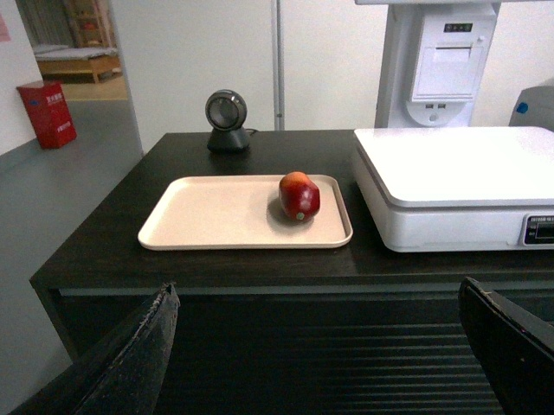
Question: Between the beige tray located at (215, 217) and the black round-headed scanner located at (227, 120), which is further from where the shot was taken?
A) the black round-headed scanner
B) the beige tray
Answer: A

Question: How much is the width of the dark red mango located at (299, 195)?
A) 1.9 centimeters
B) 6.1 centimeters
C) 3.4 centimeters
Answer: B

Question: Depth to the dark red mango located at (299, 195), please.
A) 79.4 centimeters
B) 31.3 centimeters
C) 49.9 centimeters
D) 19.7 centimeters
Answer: C

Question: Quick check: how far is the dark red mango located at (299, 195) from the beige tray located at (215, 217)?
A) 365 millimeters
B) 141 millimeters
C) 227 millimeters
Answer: B

